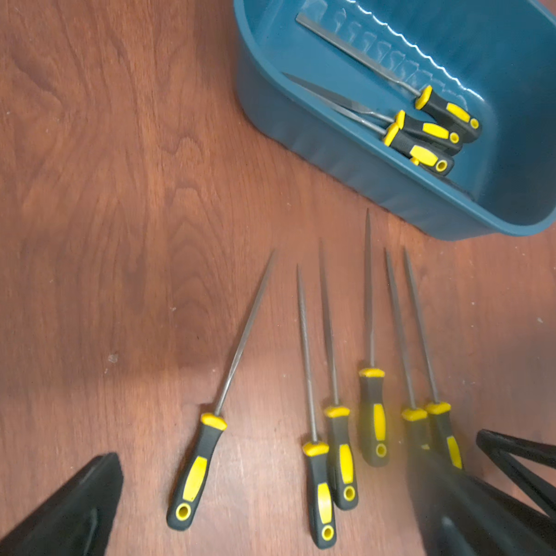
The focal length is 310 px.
sideways and up-down TCP shift to the lone file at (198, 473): 4 cm to the left and 9 cm down
approach-axis distance from the jaw tips to the lone file: 6 cm
